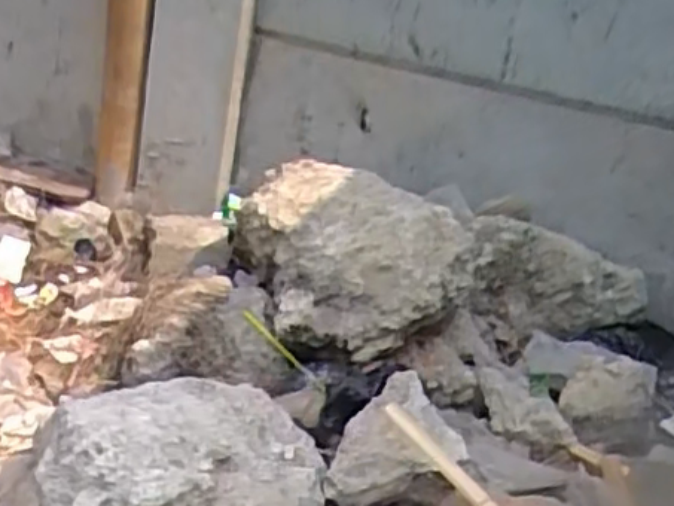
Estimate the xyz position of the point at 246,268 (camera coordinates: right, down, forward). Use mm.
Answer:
(-144, 25, 1443)

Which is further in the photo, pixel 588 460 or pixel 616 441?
pixel 616 441

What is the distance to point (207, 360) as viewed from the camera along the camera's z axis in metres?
1.236

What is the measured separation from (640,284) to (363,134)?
1.834 ft

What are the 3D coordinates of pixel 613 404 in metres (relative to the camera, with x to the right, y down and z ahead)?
(0.408, 0.223, 1.336)

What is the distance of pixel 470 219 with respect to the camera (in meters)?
1.575

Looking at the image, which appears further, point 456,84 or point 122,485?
point 456,84

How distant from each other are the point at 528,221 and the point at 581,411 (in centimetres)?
38.1

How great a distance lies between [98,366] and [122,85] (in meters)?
0.576

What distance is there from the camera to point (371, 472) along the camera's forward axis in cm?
107.3

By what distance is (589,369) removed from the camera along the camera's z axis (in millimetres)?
1365

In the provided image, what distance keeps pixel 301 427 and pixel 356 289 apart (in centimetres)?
22.4

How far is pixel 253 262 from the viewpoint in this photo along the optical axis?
1.423 meters

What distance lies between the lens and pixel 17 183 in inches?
66.53

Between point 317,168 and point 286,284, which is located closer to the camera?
point 286,284

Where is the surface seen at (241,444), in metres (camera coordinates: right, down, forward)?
(-0.110, 0.221, 1.053)

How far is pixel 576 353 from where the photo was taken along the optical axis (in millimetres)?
1426

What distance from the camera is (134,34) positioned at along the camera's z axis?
1.479m

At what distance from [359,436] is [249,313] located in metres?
0.280

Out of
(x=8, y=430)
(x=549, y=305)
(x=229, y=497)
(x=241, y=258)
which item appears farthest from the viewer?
(x=549, y=305)

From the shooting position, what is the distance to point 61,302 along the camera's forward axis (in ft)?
4.772

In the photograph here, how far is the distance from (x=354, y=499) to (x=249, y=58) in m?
0.674

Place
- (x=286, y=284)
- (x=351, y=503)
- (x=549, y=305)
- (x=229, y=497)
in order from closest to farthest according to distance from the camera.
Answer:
(x=229, y=497)
(x=351, y=503)
(x=286, y=284)
(x=549, y=305)
